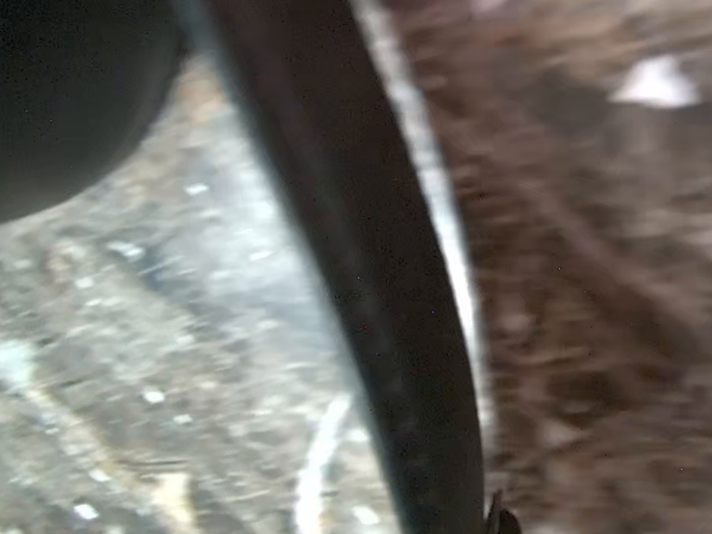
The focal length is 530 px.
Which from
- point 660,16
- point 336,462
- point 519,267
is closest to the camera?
point 660,16

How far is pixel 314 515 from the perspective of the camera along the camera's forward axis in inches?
4.98

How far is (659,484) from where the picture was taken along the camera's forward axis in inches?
3.35

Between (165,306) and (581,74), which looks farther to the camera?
(165,306)

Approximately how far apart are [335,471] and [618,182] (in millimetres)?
81

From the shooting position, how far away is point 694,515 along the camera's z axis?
0.275 ft

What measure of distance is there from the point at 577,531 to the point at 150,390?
9.8cm

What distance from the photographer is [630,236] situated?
0.074 m

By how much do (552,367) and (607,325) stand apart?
0.47 inches

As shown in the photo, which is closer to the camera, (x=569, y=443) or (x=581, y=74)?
(x=581, y=74)

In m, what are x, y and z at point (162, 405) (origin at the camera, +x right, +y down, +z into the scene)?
(-0.043, 0.029, 0.137)

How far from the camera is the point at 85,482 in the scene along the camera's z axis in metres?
0.162

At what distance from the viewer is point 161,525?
0.502 feet

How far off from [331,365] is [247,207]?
3.3 cm

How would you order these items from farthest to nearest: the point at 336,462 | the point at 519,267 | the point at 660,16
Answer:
the point at 336,462 > the point at 519,267 > the point at 660,16

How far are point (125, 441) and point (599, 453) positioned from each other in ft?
0.374

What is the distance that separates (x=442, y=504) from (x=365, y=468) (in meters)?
0.041

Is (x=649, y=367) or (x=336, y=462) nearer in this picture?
(x=649, y=367)

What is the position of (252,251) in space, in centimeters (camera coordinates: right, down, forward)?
(-1.9, -0.3, 10.9)

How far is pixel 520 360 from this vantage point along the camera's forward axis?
0.090 meters

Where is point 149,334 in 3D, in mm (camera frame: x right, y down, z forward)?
(-44, 13, 131)

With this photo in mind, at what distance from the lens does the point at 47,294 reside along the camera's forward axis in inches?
5.61

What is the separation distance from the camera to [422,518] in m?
0.074
